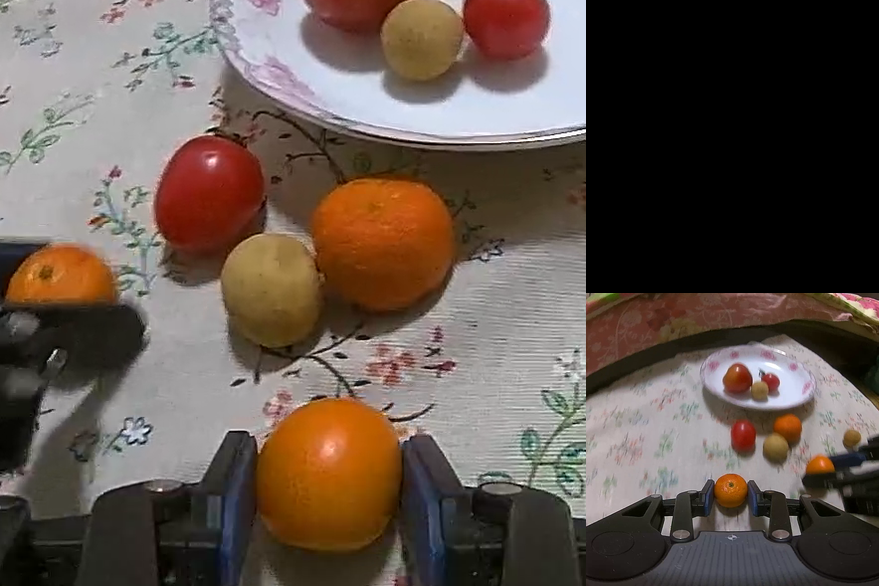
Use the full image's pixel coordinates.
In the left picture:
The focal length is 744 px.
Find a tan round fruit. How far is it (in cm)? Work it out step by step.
Location: (422, 39)
Endpoints: (380, 41), (463, 41)
Apparent span = 463 - 380 = 83 px
True span ≈ 2.6 cm
Distance = focal length * true span / apparent span = 744 * 2.6 / 83 = 23.3 cm
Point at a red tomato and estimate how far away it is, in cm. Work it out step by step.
Location: (210, 193)
Endpoints: (187, 257), (233, 138)
Apparent span = sqrt((233 - 187)^2 + (257 - 138)^2) = 128 px
True span ≈ 3.7 cm
Distance = focal length * true span / apparent span = 744 * 3.7 / 128 = 21.5 cm
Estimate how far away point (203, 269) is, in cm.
21.9
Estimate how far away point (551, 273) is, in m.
0.189
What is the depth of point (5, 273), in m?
0.201
